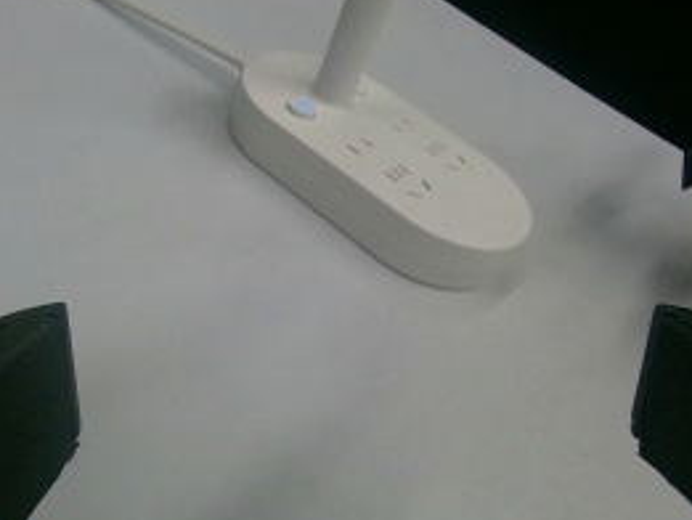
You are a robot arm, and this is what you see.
The point at (165, 356) vs the small button at (303, 107): is the first one nearer the camera?
Options: No | Yes
Yes
Answer this for the image: the point at (462, 35) closer to the camera than the sockets at (404, 163)?
Options: Yes | No
No
So how far away from us is the point at (115, 470) in this picture?
Options: 33 cm | 5 cm | 9 cm | 17 cm
17 cm
So how far away from us is the point at (279, 401) in this picture?
Options: 181 cm | 43 cm | 89 cm | 21 cm
21 cm
Any idea how far the small button at (303, 107) is from the sockets at (404, 163)?
Options: 4 cm | 6 cm
6 cm
